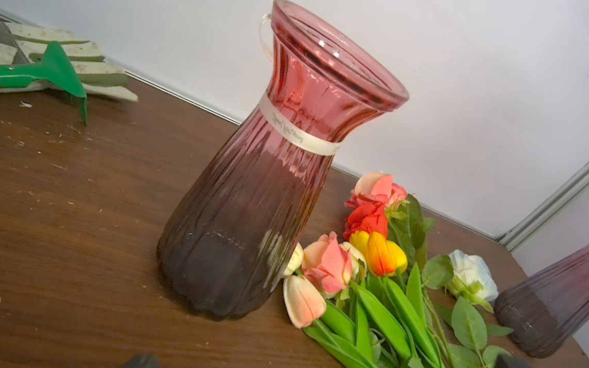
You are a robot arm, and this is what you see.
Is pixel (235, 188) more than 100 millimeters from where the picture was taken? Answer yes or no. yes
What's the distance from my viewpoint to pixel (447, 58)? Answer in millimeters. Around 557 millimeters.
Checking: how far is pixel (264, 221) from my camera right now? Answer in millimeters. Somewhere near 246 millimeters.
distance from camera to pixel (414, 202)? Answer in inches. Roughly 19.0 inches.
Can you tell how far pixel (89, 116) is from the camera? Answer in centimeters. Roughly 38.4 centimeters from the viewpoint.
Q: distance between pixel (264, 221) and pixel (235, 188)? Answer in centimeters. Just about 3.0 centimeters.
